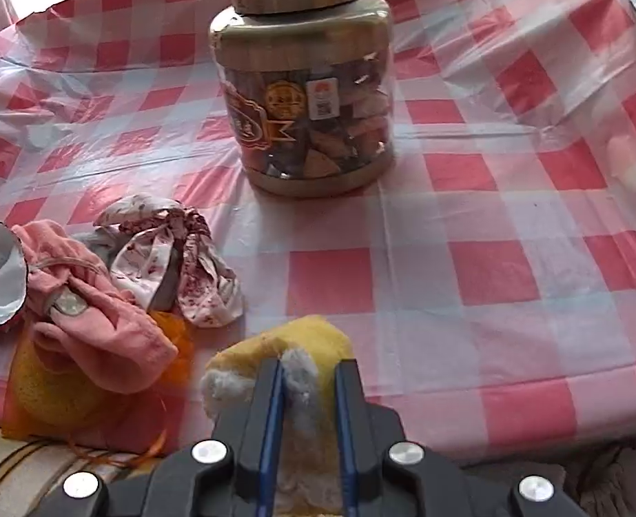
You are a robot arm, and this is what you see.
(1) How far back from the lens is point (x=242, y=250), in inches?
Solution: around 12.1 inches
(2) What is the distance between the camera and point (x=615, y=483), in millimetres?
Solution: around 235 millimetres
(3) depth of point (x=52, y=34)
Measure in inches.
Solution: around 21.1 inches
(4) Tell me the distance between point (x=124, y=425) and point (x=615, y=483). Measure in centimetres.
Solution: around 35.6 centimetres
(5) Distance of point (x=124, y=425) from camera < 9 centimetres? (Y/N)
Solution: N
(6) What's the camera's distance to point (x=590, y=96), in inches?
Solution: around 12.2 inches
